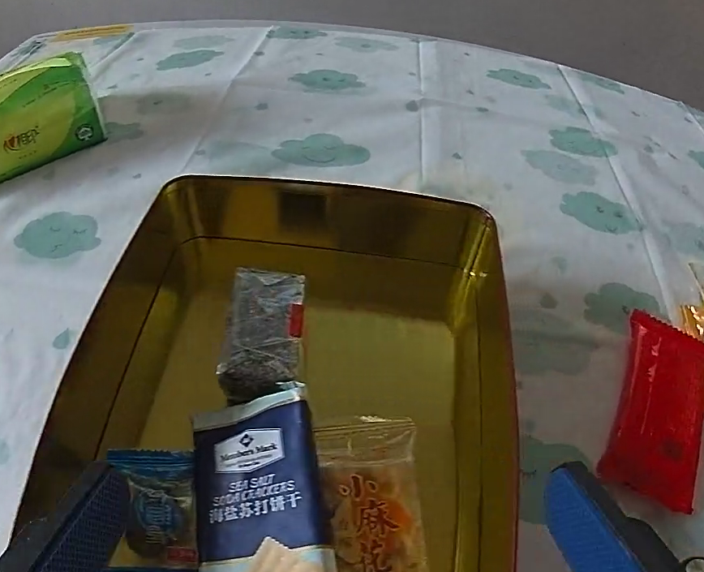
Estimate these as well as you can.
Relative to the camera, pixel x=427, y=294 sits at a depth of 27.5 centimetres.
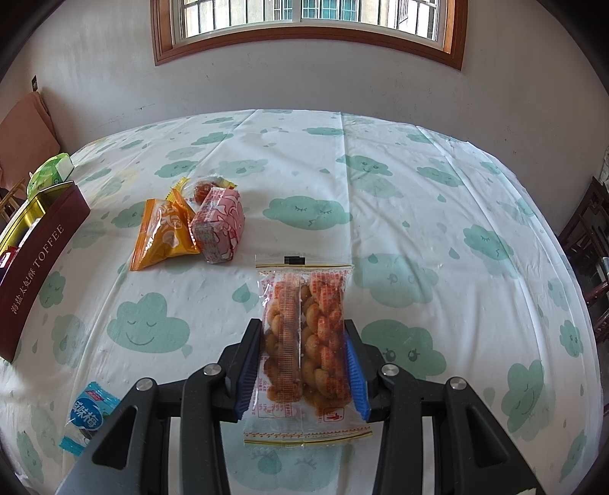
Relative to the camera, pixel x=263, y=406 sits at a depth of 9.2 centimetres.
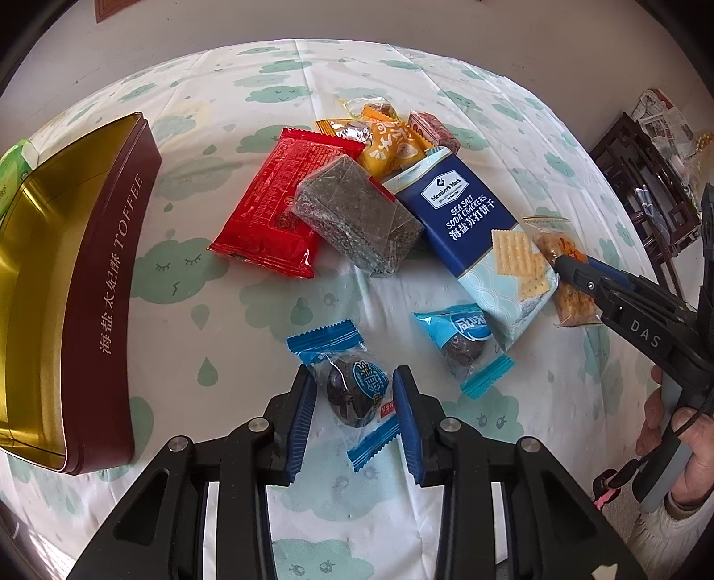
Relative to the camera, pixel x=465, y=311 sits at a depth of 14.0 centimetres.
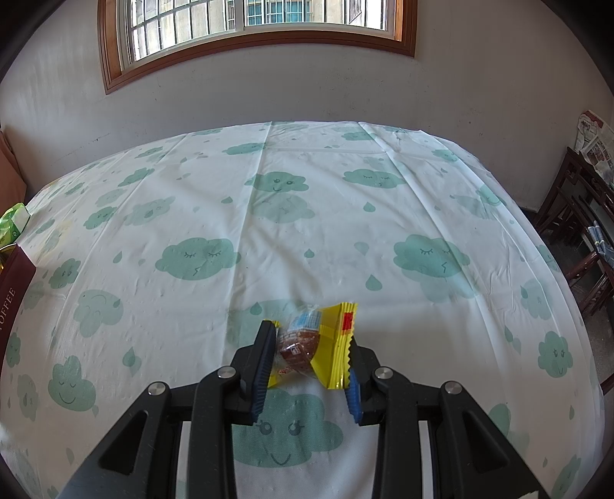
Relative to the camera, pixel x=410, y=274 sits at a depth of 15.7 centimetres.
